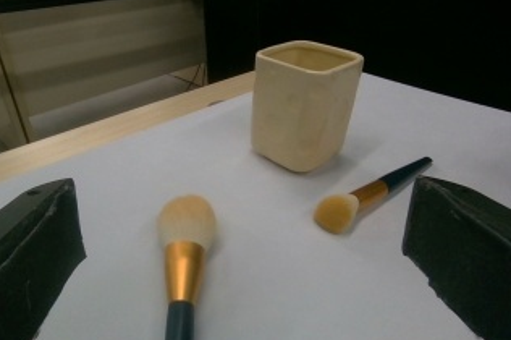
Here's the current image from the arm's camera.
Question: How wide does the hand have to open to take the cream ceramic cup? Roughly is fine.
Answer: 97 mm

